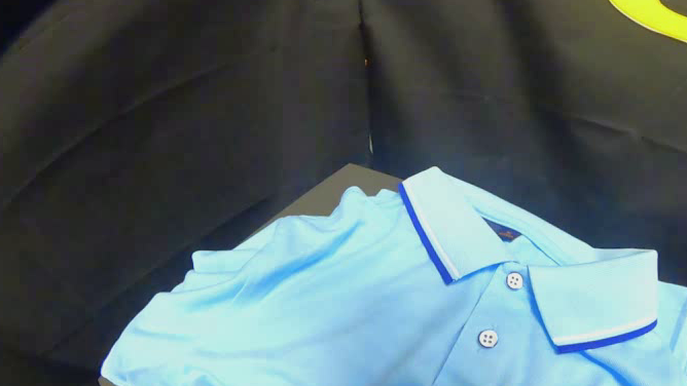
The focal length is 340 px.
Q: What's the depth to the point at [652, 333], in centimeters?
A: Looks like 10.1 centimeters.
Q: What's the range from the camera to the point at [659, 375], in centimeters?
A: 7.8 centimeters.
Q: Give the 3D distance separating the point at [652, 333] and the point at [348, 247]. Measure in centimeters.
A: Somewhere around 18.8 centimeters.
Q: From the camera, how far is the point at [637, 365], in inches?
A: About 3.4 inches.
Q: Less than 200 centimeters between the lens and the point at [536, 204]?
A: yep
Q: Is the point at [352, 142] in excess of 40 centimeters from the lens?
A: yep
